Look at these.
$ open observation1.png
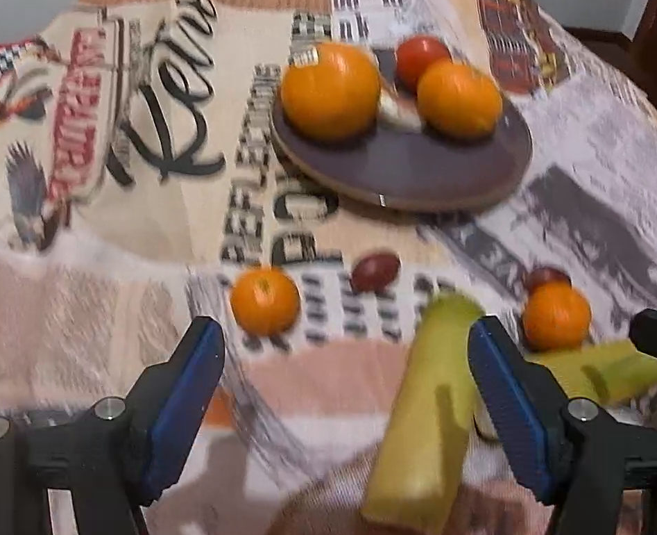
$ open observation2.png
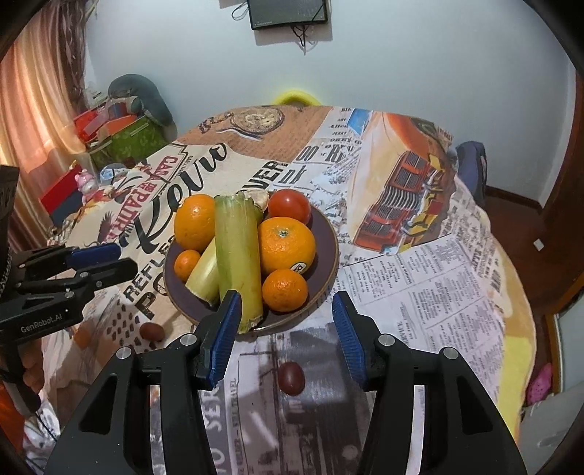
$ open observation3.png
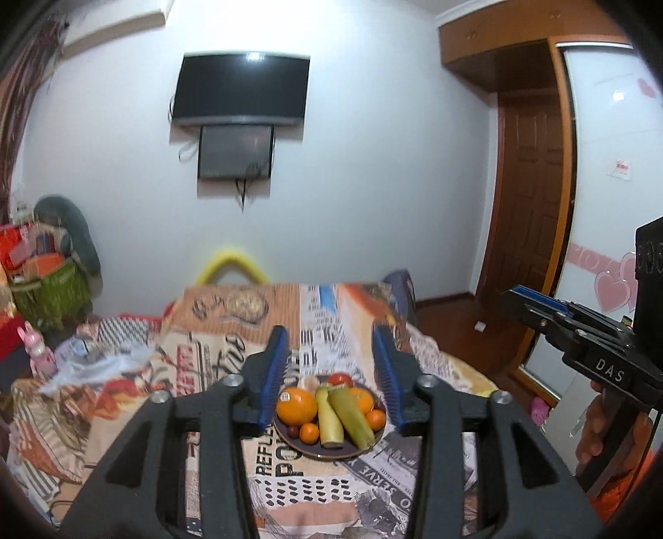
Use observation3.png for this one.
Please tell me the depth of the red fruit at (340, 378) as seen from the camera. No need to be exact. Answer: 434 mm
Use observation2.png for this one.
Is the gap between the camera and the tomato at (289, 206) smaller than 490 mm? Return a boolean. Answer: true
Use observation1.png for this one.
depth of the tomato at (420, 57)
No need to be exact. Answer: 298 mm
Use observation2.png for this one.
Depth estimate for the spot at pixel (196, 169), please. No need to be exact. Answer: 377 mm
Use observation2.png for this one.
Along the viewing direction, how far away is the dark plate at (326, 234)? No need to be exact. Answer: 244 mm
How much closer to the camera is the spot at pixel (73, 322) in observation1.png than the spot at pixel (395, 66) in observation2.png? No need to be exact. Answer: 619 mm
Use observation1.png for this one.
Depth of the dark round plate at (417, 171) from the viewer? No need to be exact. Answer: 278 mm
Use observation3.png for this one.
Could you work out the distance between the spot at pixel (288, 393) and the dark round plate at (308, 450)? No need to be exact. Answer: 101 mm
